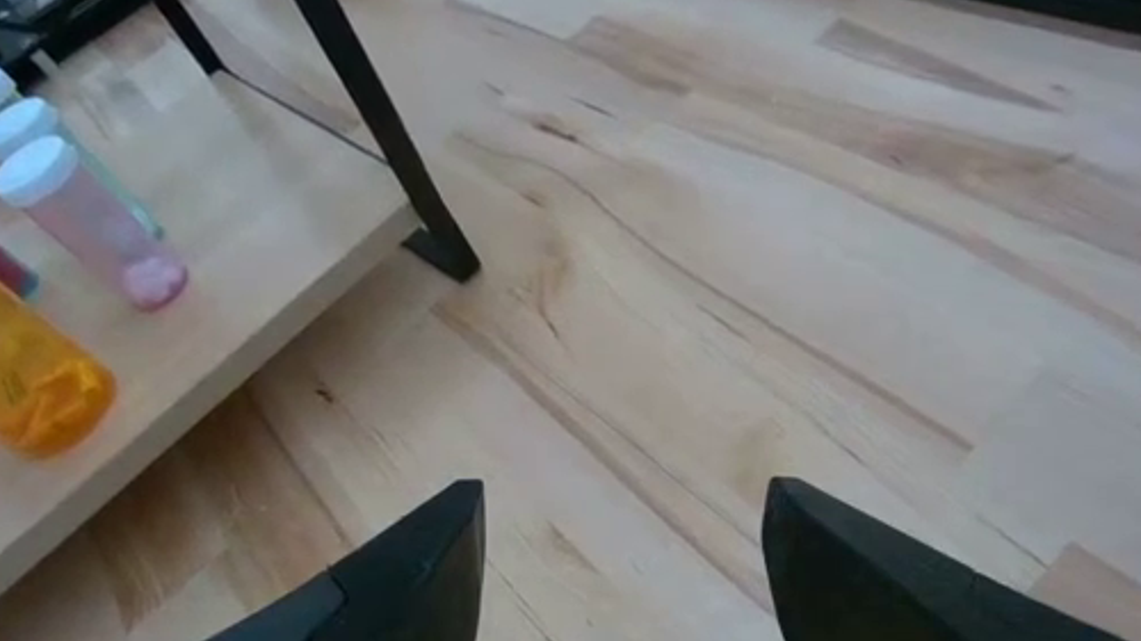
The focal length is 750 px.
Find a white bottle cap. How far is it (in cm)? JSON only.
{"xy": [35, 172], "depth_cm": 23.6}
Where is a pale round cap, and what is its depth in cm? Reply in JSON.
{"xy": [26, 122], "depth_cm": 25.8}
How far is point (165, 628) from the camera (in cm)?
24.7
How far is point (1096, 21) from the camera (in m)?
0.27
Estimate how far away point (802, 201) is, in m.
0.27
